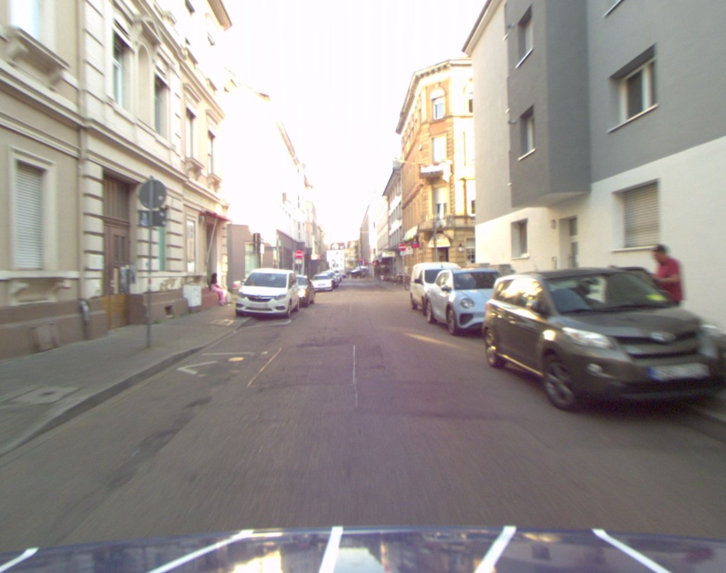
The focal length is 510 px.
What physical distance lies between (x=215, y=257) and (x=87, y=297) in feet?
39.1

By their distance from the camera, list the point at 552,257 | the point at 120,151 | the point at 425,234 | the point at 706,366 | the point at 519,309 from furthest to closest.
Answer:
the point at 425,234 > the point at 552,257 > the point at 120,151 > the point at 519,309 > the point at 706,366

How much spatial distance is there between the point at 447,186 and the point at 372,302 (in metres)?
16.1

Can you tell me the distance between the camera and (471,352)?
10275 mm

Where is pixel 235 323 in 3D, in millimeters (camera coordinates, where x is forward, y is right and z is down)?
(15623, -3967, 1134)

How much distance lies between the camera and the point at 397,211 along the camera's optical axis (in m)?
63.0

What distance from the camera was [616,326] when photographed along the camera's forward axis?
5650 mm

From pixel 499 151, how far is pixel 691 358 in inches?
650

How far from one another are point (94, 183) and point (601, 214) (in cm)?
1164

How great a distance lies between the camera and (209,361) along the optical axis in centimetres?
985

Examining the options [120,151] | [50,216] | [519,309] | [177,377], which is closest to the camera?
[519,309]

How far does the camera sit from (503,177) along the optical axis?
1968 centimetres

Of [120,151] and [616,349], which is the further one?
[120,151]

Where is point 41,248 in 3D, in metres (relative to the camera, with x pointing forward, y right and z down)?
(9.49, -6.18, -0.73)

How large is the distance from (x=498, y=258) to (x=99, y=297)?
1468cm

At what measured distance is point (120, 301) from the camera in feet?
42.9

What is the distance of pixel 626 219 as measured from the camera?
11.7 meters

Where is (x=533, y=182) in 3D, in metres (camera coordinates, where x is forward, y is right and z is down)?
(13.76, 4.54, -2.78)

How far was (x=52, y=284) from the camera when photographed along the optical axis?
9.30 metres

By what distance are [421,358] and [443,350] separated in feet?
3.54

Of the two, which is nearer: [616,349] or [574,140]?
[616,349]

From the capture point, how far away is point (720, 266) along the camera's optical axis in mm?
8518

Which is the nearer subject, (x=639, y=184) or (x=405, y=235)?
(x=639, y=184)
